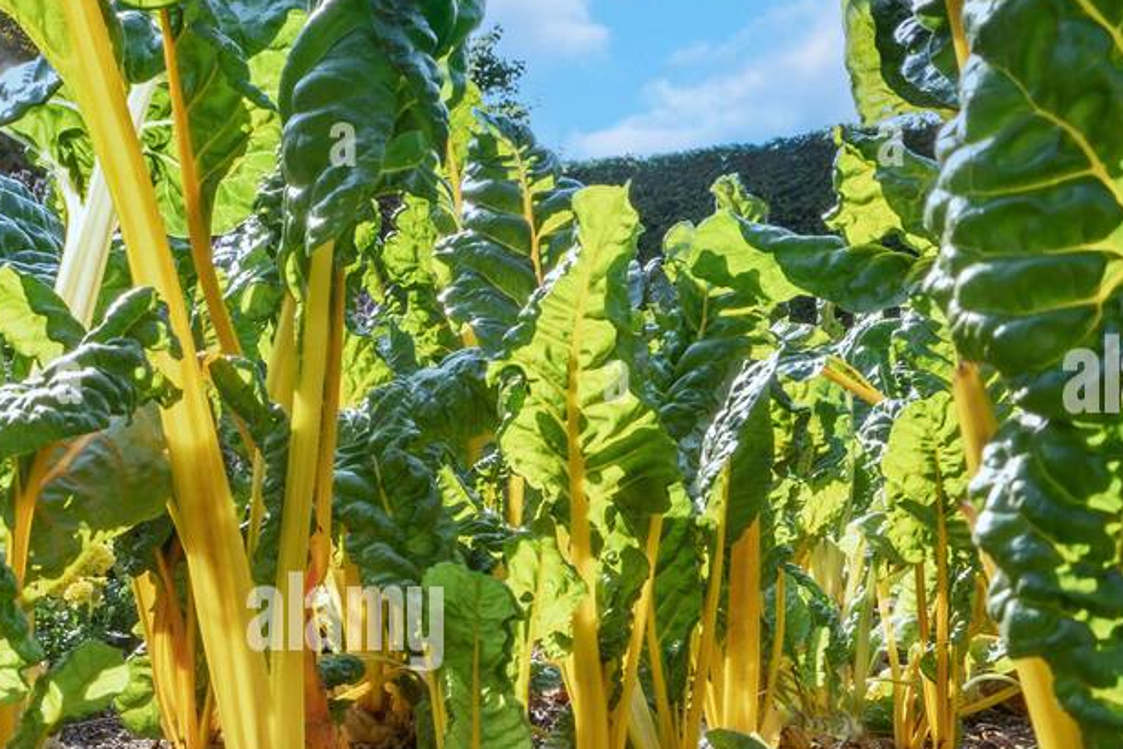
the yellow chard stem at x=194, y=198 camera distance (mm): 825
